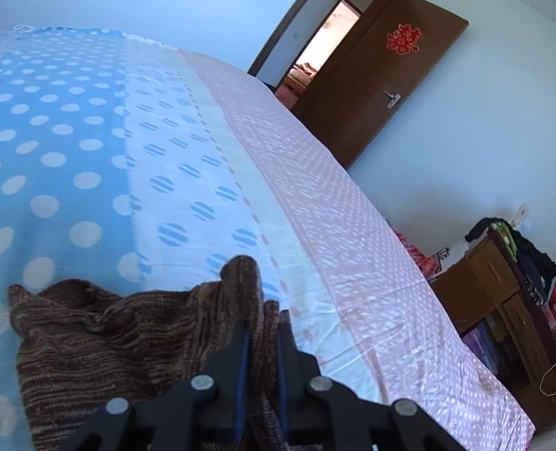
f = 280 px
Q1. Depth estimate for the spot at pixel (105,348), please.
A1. approximately 13.3 centimetres

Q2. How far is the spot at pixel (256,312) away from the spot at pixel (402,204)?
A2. approximately 214.2 centimetres

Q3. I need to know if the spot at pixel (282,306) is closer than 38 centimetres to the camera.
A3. yes

